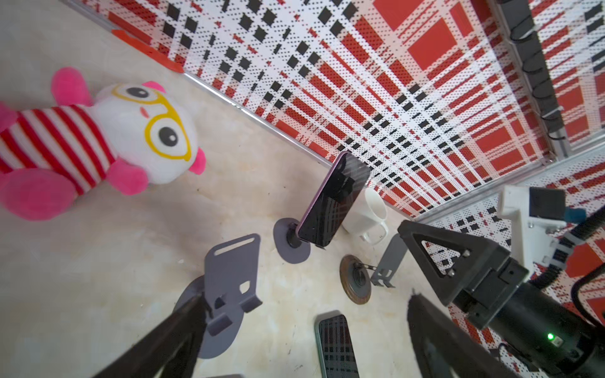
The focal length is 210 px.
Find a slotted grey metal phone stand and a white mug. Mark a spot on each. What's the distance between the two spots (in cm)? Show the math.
Slotted grey metal phone stand: pixel (232, 266), depth: about 20.8 cm
White mug: pixel (366, 215), depth: about 47.5 cm
Gap in the image plane: about 20.6 cm
Depth gap = 47.5 - 20.8 = 26.7 cm
Distance = sqrt(gap in the image plane^2 + depth gap^2) = sqrt(20.6^2 + 26.7^2) = 33.7 cm
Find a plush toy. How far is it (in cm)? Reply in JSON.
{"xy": [124, 138], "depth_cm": 22.7}
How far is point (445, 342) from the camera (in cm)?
7.0
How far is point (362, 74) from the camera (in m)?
0.48
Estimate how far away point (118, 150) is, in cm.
22.8
